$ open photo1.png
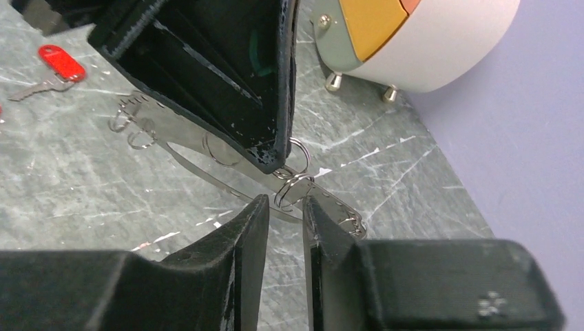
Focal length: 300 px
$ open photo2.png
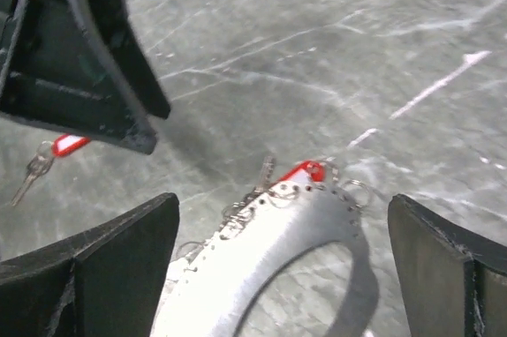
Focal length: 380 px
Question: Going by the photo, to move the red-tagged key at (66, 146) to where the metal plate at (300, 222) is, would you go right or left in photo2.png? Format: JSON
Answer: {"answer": "right"}

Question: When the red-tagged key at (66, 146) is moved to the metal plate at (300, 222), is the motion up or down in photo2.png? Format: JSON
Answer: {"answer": "down"}

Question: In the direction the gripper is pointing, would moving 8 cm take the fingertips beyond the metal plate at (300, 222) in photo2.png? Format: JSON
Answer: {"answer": true}

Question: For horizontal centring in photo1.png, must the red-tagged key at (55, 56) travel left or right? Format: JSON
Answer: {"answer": "right"}

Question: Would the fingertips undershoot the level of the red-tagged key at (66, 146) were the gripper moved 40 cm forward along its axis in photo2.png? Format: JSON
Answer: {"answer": false}

